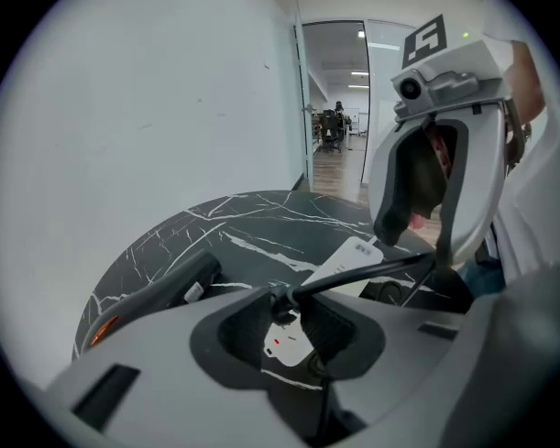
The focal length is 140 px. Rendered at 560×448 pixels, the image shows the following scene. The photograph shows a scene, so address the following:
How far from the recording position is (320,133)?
113.61 inches

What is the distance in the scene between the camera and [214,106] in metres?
0.484

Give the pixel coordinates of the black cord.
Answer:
(361, 275)

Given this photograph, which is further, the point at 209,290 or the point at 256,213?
the point at 256,213

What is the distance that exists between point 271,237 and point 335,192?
155.4 centimetres

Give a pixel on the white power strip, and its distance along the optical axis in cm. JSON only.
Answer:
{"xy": [286, 343], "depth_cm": 10.6}

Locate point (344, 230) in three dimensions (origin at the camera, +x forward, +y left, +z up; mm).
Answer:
(241, -119, -12)

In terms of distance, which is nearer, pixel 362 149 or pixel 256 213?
pixel 256 213

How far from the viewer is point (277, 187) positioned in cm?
124.7

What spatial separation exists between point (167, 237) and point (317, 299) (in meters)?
0.372

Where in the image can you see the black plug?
[284,304]

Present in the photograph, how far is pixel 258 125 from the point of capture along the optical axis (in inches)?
32.14

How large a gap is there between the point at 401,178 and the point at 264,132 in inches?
41.05

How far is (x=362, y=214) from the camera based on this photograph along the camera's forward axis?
0.267 meters

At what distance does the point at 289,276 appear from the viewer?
7.37 inches

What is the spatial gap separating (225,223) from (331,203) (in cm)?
25.0

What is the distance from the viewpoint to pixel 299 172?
1.824 meters

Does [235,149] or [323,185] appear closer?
[235,149]

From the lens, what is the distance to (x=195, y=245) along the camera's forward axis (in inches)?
10.15

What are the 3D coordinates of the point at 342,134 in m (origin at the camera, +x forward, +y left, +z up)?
(2.872, -1.532, 2.230)
